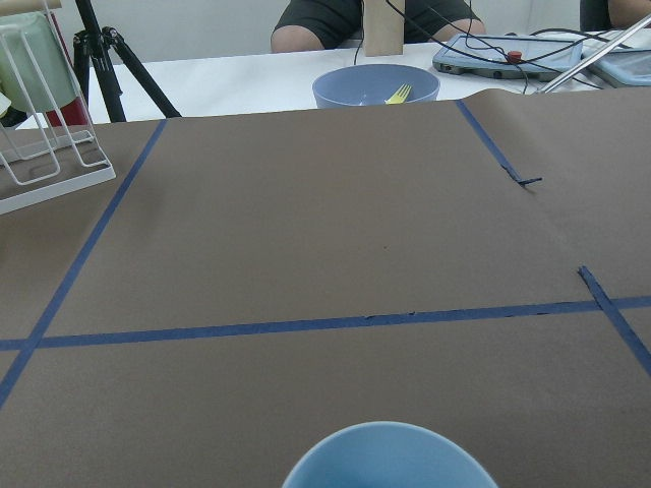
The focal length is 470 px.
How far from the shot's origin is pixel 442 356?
302mm

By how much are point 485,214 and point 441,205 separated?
40 mm

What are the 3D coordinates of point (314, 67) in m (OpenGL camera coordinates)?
(-0.027, 0.423, -1.116)

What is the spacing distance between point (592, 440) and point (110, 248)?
0.383 meters

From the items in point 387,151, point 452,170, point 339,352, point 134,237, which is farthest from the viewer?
point 387,151

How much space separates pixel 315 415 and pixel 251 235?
190mm

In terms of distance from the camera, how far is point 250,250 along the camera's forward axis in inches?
15.78

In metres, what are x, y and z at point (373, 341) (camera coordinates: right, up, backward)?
(0.032, -0.063, -0.316)

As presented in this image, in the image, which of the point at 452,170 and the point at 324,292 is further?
the point at 452,170

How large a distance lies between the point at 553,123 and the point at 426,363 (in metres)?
0.408

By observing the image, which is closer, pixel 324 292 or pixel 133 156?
pixel 324 292

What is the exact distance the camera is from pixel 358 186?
475 millimetres

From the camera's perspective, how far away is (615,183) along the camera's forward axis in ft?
1.494

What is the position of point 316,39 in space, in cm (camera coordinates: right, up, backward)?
(-2.5, 55.8, -127.2)

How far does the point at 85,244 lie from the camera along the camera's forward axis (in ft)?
1.379

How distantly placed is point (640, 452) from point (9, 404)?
36.3 centimetres

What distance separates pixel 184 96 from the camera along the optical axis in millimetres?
1012

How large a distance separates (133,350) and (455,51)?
0.987 metres

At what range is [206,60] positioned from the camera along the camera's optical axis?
47.63 inches

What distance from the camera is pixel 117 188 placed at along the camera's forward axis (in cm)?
49.8

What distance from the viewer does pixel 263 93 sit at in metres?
0.997

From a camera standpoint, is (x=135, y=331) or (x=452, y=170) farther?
(x=452, y=170)

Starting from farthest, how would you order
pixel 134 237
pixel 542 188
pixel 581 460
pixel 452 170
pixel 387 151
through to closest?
pixel 387 151, pixel 452 170, pixel 542 188, pixel 134 237, pixel 581 460
